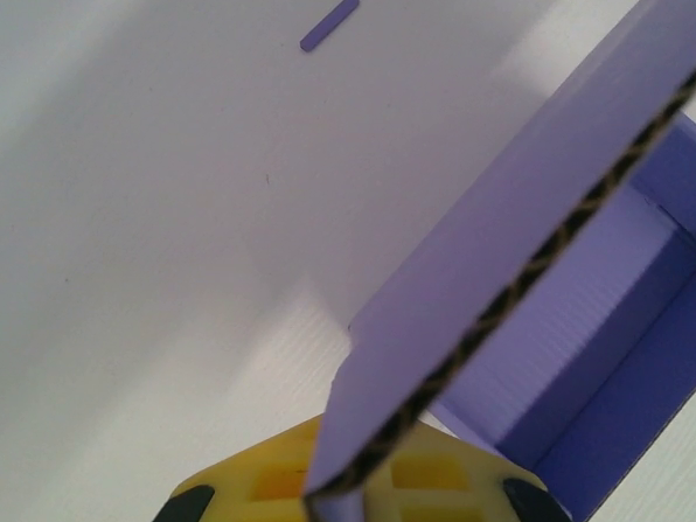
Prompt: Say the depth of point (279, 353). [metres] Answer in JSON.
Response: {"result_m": 0.199}

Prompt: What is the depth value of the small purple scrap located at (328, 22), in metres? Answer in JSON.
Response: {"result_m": 0.207}

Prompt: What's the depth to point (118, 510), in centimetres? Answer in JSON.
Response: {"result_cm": 18.9}

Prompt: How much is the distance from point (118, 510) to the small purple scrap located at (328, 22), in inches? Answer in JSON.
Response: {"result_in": 9.1}

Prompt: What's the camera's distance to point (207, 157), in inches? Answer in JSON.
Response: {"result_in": 7.8}

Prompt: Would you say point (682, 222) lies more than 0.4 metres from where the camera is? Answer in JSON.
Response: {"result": false}

